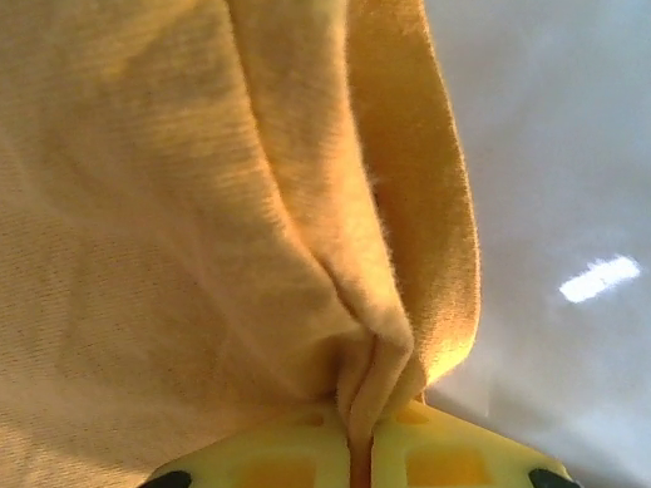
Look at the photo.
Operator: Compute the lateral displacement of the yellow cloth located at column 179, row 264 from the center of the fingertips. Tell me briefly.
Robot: About 3.0 centimeters left.
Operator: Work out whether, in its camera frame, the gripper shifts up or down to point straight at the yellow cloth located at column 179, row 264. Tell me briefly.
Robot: Should be up.
